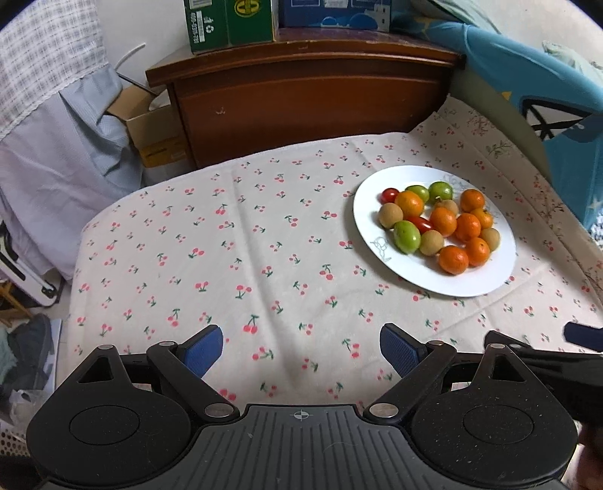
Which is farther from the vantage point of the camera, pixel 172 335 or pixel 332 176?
pixel 332 176

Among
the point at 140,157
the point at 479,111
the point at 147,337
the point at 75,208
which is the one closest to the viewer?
the point at 147,337

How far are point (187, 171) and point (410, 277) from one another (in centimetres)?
51.1

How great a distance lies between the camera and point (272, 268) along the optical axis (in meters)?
0.27

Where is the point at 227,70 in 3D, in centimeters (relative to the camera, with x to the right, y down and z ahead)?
(-10.4, -26.3, 31.7)

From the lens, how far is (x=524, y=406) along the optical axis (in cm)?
4.7

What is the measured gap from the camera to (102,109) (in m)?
0.40

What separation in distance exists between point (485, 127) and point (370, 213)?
24.5 centimetres

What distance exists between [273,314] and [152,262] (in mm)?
153

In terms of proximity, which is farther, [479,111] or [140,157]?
[140,157]

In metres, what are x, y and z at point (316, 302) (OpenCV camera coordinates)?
(0.013, 0.038, 0.250)

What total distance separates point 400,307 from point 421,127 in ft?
1.11

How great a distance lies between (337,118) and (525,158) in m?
0.29

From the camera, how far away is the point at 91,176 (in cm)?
42.8

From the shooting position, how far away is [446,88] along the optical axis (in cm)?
37.5

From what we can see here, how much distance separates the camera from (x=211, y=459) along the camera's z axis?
0.04 m

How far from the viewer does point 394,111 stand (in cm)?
40.9

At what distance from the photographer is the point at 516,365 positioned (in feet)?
0.21

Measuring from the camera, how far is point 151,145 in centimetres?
49.8

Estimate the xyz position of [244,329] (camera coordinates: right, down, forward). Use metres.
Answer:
(-0.051, 0.060, 0.236)

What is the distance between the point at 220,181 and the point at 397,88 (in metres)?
0.32

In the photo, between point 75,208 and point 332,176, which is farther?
point 75,208

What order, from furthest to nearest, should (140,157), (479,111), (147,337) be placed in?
1. (140,157)
2. (479,111)
3. (147,337)
